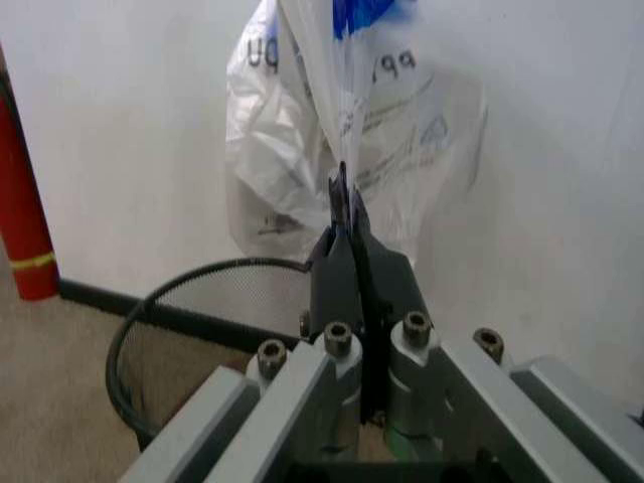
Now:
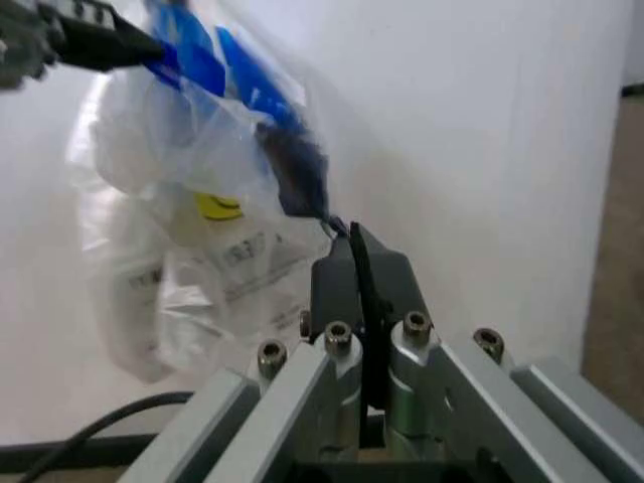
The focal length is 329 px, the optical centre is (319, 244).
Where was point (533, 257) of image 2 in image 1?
[612, 256]
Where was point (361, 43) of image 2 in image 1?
[477, 21]
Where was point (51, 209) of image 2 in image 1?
[202, 110]
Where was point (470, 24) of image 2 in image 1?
[584, 19]
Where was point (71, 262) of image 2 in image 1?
[208, 155]
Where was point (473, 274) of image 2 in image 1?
[546, 256]
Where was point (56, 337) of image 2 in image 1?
[184, 214]
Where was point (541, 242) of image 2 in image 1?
[624, 243]
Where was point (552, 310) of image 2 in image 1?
[625, 316]
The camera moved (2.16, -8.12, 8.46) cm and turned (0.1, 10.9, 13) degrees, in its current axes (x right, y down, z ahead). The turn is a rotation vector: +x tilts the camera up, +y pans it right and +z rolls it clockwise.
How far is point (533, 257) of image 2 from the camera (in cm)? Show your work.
Same point in image 1: (612, 256)
Lens distortion: small
With the camera's turn undone = (612, 256) rotated by (-0.1, -10.9, -13) degrees = (511, 204)
Parallax in y = 204 - 257 = -53 px
Pixels from centre = 204 - 244 = -40 px
Depth = (focal length * move down - pixels from centre * move ahead) / parallax = (329 * (-8.12) - (-40) * 8.46) / (-53) = (-2671.48 - (-338.4)) / (-53) = -2333.08 / (-53) = 44.0 cm
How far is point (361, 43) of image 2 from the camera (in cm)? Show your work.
Same point in image 1: (477, 21)
Lens distortion: small, but non-square pixels can throw off triangulation
Estimated depth: about 37.7 cm
